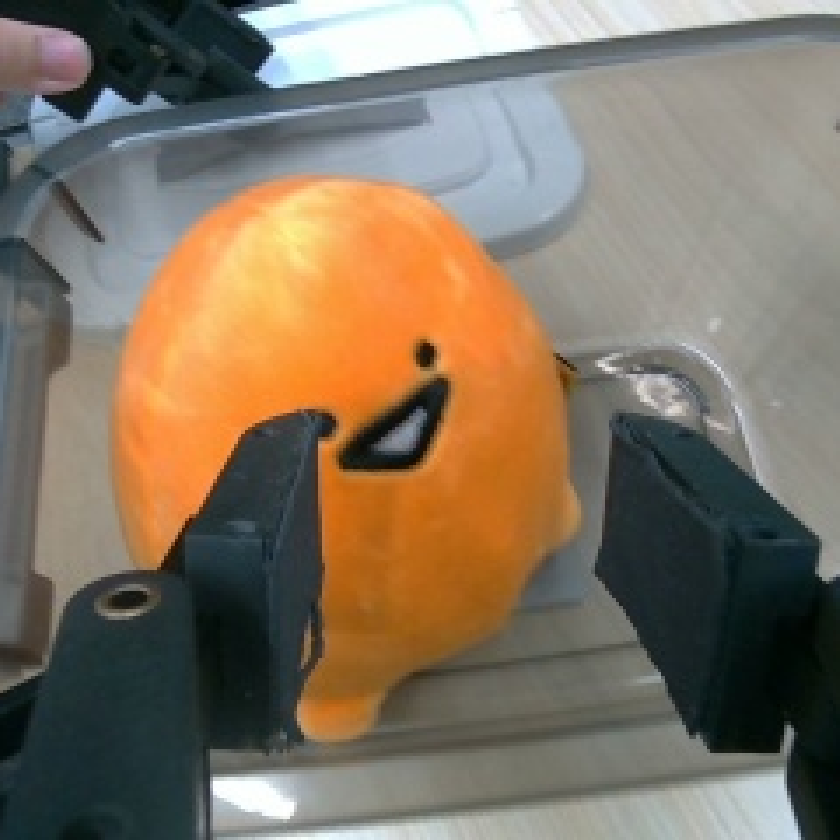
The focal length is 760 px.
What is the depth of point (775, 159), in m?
0.215
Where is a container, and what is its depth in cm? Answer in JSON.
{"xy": [817, 264], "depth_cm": 23.1}
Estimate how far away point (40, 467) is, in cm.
17.5
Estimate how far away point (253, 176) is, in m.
0.206
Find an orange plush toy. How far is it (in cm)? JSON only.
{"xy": [334, 306], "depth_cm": 15.1}
